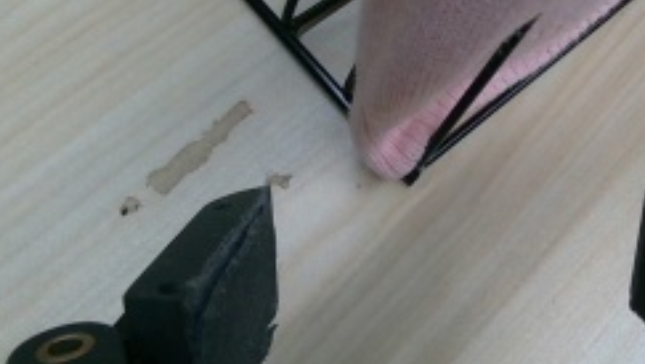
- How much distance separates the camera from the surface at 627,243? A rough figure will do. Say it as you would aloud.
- One hundred seventy-one millimetres
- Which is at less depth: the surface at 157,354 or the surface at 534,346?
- The surface at 157,354
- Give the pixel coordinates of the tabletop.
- 3,73
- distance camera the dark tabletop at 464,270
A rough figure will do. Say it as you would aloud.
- Not in the image
